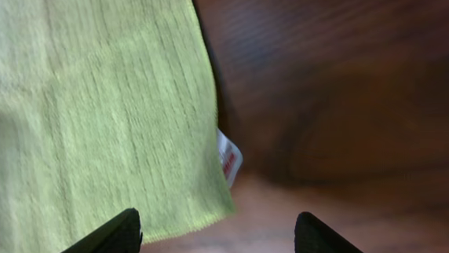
To keep the part of the green cloth @ <92, 126> in view, which half of the photo should you cover, the left or right?
Right

To centre the green cloth @ <92, 126> by extending the frame, which side should I extend, right or left?
Left

